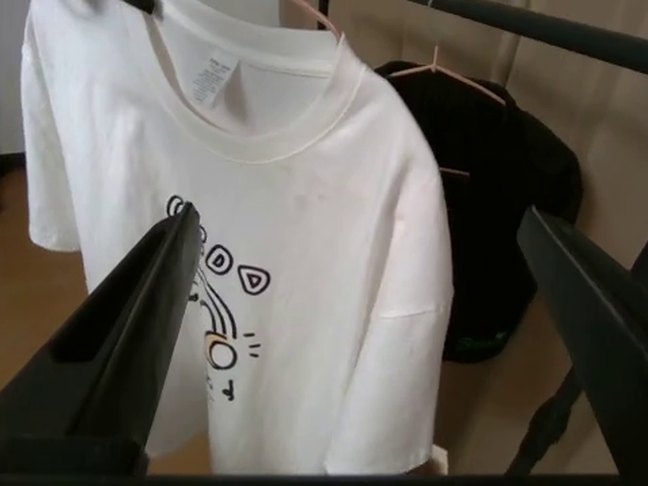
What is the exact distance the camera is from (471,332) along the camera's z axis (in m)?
0.692

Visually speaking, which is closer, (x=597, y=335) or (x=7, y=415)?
(x=7, y=415)

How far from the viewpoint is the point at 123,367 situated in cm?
9.0

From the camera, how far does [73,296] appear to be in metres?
1.584

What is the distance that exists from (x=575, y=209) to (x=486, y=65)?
1.023 feet

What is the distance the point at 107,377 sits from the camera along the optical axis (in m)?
0.083

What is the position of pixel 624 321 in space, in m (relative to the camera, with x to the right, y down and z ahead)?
(0.067, 0.018, 0.095)

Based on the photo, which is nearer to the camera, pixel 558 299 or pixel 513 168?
pixel 558 299

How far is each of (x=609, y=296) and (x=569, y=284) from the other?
15 mm

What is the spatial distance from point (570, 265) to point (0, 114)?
254.0cm

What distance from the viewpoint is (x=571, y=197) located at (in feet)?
1.753

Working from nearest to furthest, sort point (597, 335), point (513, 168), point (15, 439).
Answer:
1. point (15, 439)
2. point (597, 335)
3. point (513, 168)

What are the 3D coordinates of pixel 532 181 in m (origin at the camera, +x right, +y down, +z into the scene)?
(0.259, -0.076, 0.533)

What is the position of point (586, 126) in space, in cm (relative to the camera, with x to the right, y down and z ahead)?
(37.0, -16.5, 60.2)

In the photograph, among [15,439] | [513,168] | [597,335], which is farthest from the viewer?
[513,168]

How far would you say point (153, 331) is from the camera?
10.7 cm

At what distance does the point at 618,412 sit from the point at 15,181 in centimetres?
258.9

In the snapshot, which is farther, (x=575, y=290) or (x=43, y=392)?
(x=575, y=290)

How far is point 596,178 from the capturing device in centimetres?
61.5

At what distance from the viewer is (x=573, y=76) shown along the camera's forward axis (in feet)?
1.944

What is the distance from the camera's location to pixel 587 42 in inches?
13.15

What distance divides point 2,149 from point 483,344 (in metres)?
2.376
